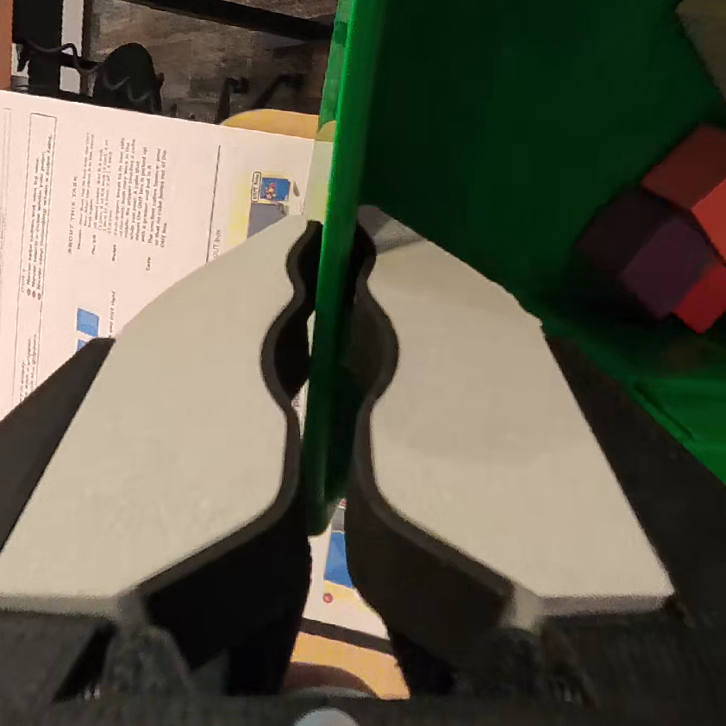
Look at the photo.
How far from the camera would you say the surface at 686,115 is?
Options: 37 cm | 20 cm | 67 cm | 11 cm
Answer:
20 cm
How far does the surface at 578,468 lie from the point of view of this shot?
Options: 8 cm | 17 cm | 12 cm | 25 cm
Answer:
8 cm
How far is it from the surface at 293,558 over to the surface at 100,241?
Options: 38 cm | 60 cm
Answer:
38 cm
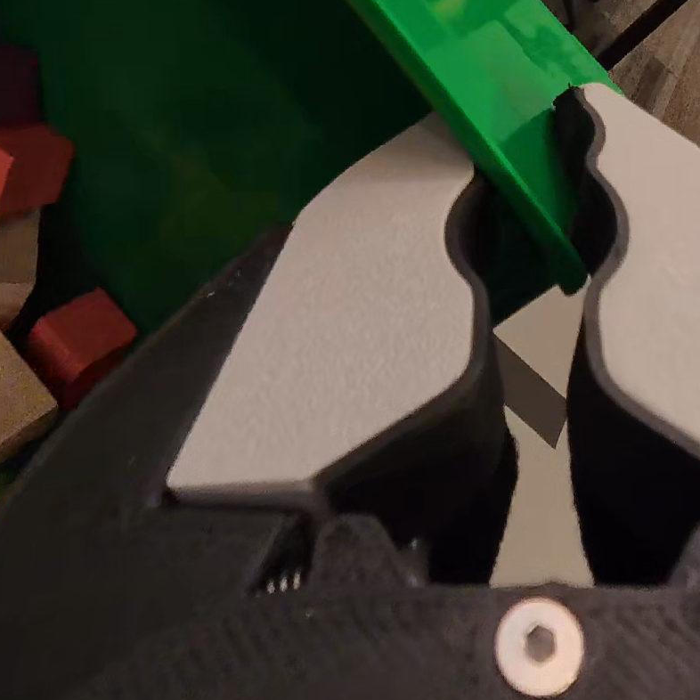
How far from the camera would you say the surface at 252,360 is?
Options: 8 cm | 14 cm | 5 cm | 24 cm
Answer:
8 cm
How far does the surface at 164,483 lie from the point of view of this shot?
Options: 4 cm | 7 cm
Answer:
7 cm
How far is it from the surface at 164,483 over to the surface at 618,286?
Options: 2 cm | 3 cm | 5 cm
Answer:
5 cm
